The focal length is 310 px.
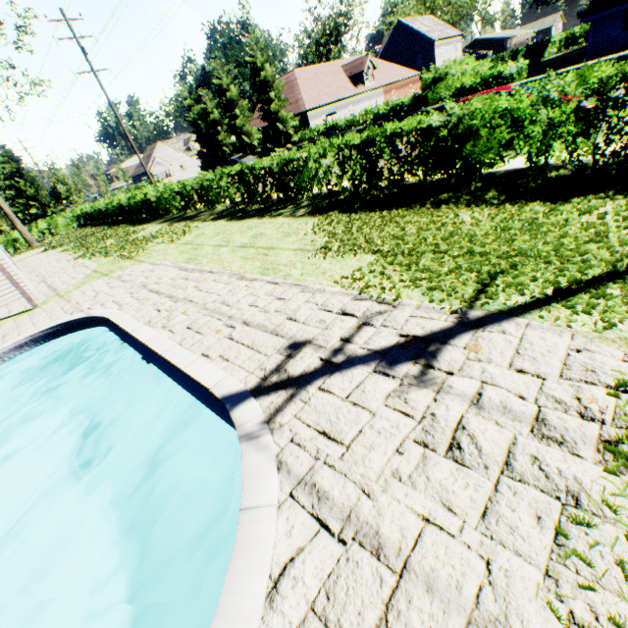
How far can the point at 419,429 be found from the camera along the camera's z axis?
279 centimetres

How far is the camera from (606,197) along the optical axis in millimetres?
5270

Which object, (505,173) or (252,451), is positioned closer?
(252,451)

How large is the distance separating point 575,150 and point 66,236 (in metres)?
37.0

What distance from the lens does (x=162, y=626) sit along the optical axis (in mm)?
4602

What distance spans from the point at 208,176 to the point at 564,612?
59.7ft

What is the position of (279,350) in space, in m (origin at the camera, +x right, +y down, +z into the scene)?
(-0.49, 0.52, 4.41)

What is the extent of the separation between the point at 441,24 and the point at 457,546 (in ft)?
246

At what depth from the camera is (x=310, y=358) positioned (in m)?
4.06

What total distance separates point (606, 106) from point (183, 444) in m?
11.0

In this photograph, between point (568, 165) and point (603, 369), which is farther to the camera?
point (568, 165)

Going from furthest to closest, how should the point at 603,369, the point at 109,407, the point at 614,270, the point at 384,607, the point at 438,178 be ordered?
the point at 109,407 > the point at 438,178 > the point at 614,270 > the point at 603,369 > the point at 384,607

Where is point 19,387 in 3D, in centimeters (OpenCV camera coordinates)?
(-787, 195, 838)

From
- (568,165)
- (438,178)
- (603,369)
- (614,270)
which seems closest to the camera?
(603,369)

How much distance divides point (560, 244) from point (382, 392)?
3549 mm

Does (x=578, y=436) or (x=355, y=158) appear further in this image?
(x=355, y=158)

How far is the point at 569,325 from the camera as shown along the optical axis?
10.6 feet

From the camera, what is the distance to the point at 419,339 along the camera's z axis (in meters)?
3.77

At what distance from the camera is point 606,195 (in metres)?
5.26

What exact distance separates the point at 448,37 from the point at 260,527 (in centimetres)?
6959

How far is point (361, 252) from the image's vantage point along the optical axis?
6461mm

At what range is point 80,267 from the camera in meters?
14.5

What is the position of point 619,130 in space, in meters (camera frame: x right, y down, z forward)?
(5.51, -3.32, 5.66)
